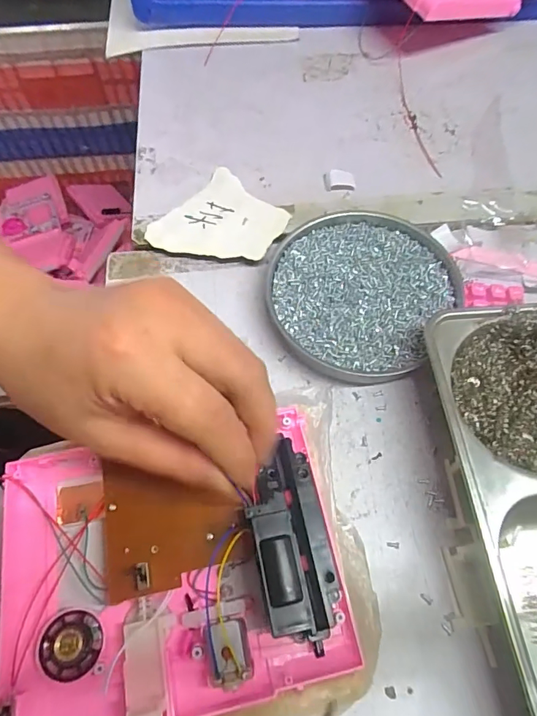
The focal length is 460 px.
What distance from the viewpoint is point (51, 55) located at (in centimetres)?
96.5

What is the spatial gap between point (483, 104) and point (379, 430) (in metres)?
0.343

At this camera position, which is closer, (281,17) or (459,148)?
(459,148)

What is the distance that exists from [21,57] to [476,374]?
3.770 ft

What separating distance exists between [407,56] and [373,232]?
0.862ft

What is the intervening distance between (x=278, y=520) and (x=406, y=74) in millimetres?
461

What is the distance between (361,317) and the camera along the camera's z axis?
0.329 m

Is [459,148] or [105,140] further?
[105,140]

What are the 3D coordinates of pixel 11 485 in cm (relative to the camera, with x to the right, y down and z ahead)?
(-13.8, 6.8, 24.4)

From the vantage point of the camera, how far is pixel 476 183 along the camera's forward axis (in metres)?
0.391

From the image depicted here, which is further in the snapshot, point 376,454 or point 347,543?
point 376,454

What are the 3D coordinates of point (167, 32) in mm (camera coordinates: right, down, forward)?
(-108, -351, 491)

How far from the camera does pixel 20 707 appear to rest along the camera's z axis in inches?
7.80

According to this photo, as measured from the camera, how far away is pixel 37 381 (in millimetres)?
177

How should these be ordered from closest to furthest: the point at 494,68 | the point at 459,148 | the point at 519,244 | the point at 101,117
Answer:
the point at 519,244 → the point at 459,148 → the point at 494,68 → the point at 101,117

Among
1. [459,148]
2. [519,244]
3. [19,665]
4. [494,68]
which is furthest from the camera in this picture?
[494,68]

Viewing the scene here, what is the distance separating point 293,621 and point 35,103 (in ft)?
4.067

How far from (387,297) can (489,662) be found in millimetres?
228

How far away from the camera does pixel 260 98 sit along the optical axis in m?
0.450

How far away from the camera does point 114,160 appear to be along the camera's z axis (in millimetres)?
1217

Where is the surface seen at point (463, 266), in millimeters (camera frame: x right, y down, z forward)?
(152, -71, 355)

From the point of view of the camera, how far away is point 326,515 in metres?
0.243

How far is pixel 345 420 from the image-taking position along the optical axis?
307 millimetres
